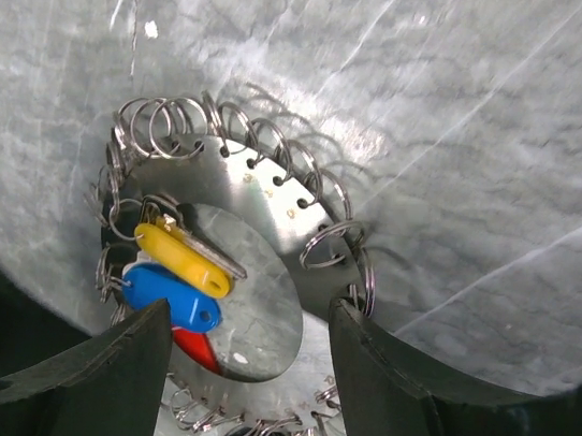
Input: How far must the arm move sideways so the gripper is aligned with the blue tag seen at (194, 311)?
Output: 2.5 cm to the left, roughly.
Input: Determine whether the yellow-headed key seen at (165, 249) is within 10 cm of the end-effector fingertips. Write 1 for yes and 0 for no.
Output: 1
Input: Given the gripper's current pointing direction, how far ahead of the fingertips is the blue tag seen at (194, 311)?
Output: Roughly 2.0 cm.
